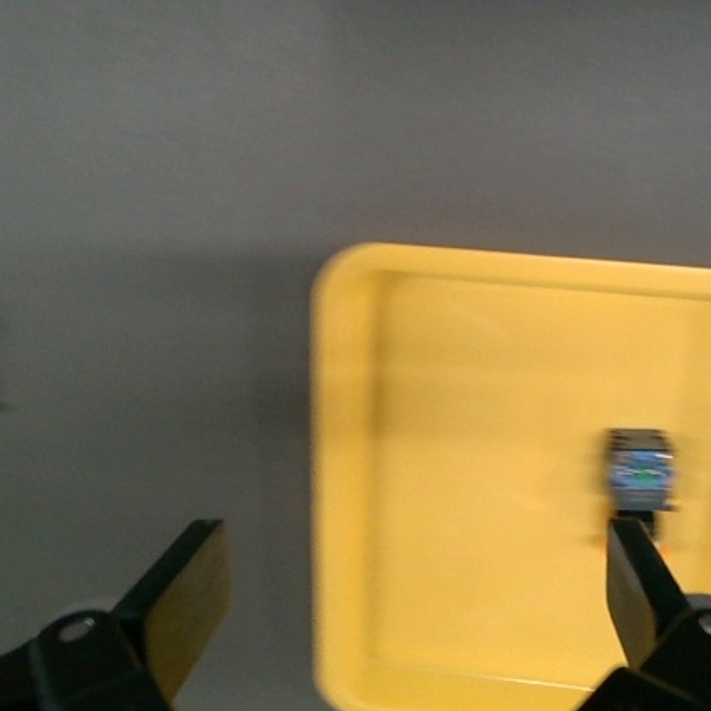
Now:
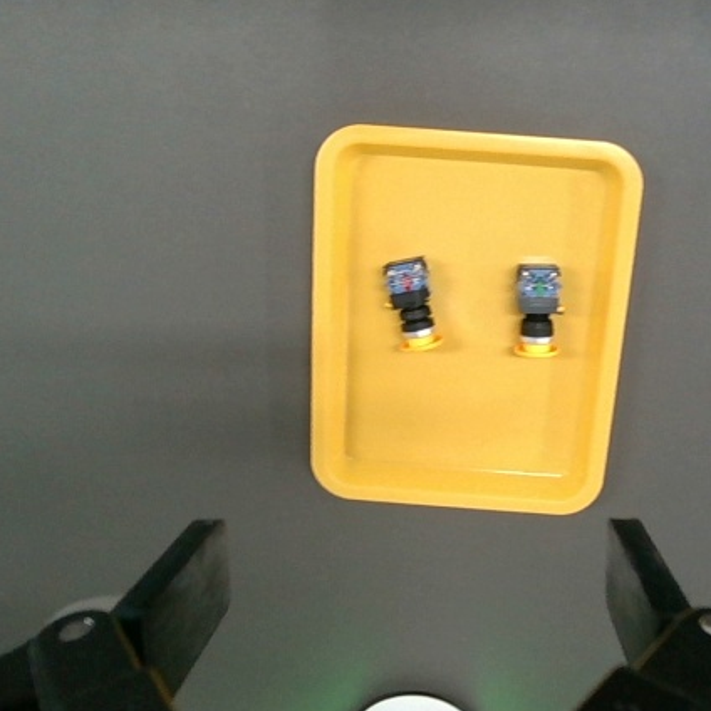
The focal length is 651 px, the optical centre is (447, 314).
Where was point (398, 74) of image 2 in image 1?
[440, 161]
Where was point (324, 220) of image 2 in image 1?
[332, 372]
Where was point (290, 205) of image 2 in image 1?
[287, 340]
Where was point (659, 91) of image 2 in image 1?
out of view
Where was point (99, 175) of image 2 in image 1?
[28, 293]
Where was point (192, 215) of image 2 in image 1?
[153, 349]
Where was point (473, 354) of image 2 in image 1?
[541, 542]
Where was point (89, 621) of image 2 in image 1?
on the gripper
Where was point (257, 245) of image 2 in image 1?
[242, 391]
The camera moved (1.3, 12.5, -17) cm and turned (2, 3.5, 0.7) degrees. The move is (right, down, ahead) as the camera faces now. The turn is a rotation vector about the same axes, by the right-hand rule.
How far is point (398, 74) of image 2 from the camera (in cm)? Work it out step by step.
Match in image 1: (440, 161)
Lens distortion: small
With the camera's turn undone = (440, 161) rotated by (-2, -3.5, -0.7) degrees = (399, 185)
Disparity in y = 185 − 74 = 111 px
Pixels from centre = 185 − 314 = -129 px
Depth = (focal length × move down − pixels from centre × move ahead) ÷ disparity = (651 × 12.5 − (-129) × (-17)) ÷ 111 = (8137.5 − 2193) ÷ 111 = 5944.5 ÷ 111 = 53.6 cm
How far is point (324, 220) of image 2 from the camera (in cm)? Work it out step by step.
Match in image 1: (332, 372)
Lens distortion: small
With the camera's turn undone = (332, 372) rotated by (-2, -3.5, -0.7) degrees = (291, 398)
Disparity in y = 398 − 220 = 178 px
Pixels from centre = 398 − 314 = 84 px
Depth = (focal length × move down − pixels from centre × move ahead) ÷ disparity = (651 × 12.5 − 84 × (-17)) ÷ 178 = (8137.5 − (-1428)) ÷ 178 = 9565.5 ÷ 178 = 53.7 cm
